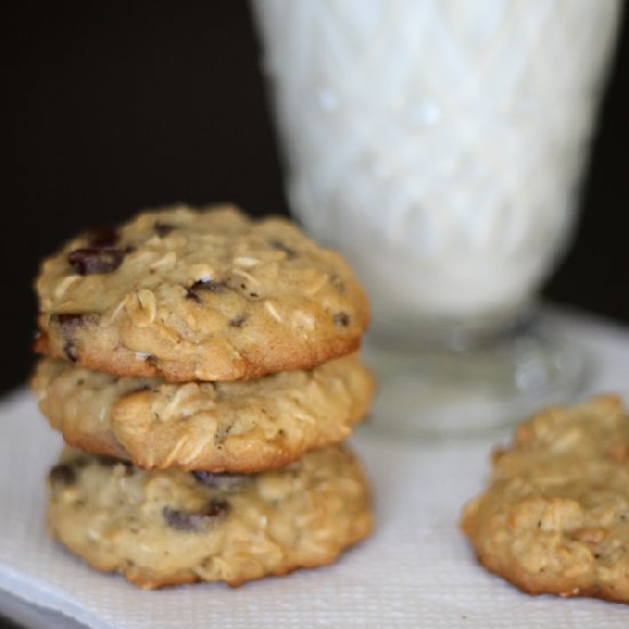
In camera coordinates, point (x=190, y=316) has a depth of 37 centimeters.
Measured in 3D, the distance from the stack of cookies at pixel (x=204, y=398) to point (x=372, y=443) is 8 centimeters.
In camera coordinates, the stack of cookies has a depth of 37 centimeters.
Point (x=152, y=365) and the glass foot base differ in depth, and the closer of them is point (x=152, y=365).
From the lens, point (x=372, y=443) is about 44 centimeters away.
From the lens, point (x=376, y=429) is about 45 centimeters away.
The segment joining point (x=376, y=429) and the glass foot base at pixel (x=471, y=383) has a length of 4 centimeters.
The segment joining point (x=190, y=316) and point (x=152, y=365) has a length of 1 centimeter.
